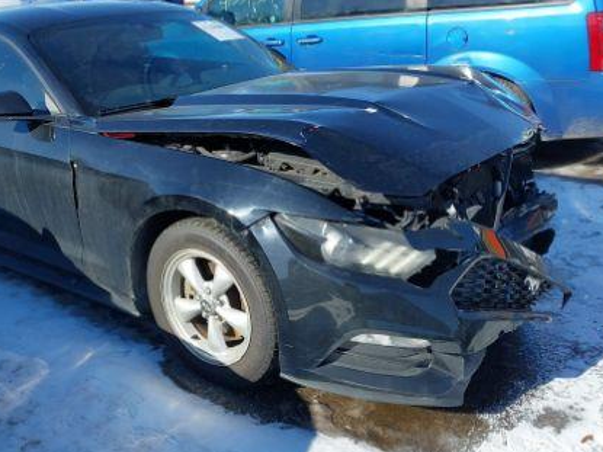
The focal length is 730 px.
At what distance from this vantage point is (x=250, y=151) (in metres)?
2.84

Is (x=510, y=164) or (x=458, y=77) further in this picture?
(x=458, y=77)

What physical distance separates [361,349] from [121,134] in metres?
1.37

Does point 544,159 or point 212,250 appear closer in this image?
point 212,250

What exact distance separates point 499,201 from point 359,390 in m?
1.02

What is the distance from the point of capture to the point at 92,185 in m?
3.13

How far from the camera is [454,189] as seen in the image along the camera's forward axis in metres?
2.84

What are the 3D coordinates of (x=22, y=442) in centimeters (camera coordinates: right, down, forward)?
(-106, 82, 271)

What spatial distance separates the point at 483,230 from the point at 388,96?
82cm

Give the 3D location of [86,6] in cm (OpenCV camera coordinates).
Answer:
(-119, -122, 398)

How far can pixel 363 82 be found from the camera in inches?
137

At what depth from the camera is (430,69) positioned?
3916mm

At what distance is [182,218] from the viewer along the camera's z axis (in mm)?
2924

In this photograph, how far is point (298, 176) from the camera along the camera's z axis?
8.80 feet

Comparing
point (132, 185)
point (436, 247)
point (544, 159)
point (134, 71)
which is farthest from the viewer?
point (544, 159)

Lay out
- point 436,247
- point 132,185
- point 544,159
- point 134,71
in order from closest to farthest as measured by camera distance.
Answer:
1. point 436,247
2. point 132,185
3. point 134,71
4. point 544,159

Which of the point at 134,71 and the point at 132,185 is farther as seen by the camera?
the point at 134,71

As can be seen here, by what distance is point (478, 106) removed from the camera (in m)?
3.23

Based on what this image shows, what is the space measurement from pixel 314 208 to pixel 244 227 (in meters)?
0.27

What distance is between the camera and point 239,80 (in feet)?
12.5

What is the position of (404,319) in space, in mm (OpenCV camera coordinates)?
(340, 309, 2454)

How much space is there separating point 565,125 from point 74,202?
340cm

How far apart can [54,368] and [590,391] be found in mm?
2227
